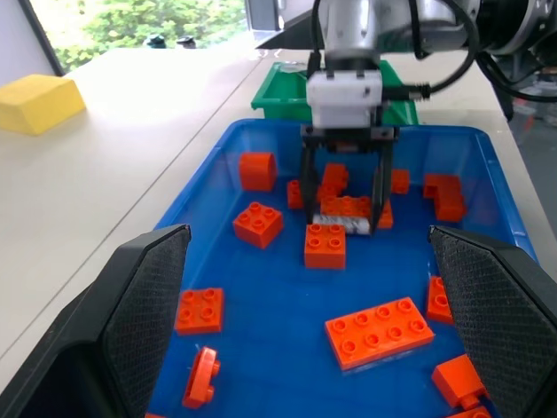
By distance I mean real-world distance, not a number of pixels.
I want to know how far the spot at (480, 169) is from the spot at (239, 325).
0.22 metres

The spot at (480, 169): less than 0.11 metres from camera?
no

Which object lies further away from the lens, the spot at (239, 325) or the spot at (136, 97)?
the spot at (136, 97)

The spot at (117, 59) to the spot at (136, 97), how far?
0.23 metres

how far apart the spot at (451, 272) and the spot at (389, 163)
0.19 metres

Along the viewing direction, how far away is the spot at (117, 59)?
0.74 metres

Ranking the spot at (451, 272) and the spot at (389, 163) by distance from the camera, which comes out farther?
the spot at (389, 163)

What is the depth value of the spot at (24, 332)?
0.25 metres

